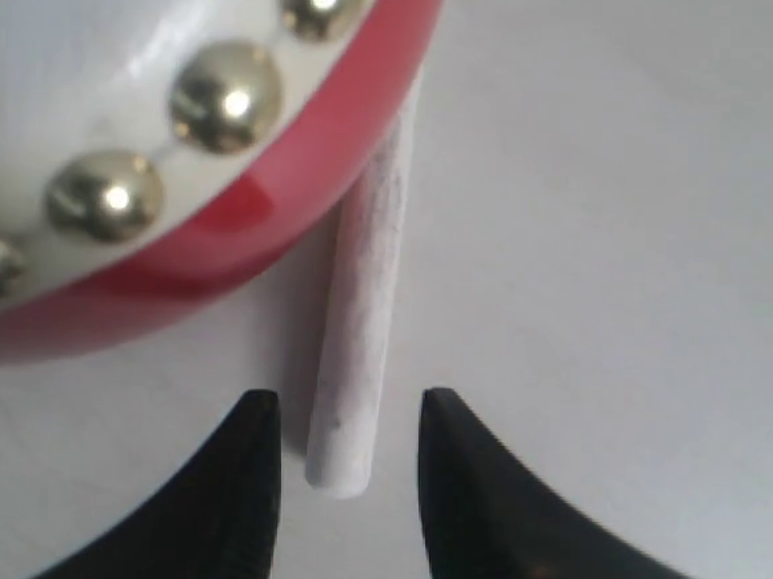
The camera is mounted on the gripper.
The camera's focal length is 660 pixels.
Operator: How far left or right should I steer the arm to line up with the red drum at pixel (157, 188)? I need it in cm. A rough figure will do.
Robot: Approximately 2 cm left.
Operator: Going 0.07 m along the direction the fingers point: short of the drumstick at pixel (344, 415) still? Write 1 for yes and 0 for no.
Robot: 0
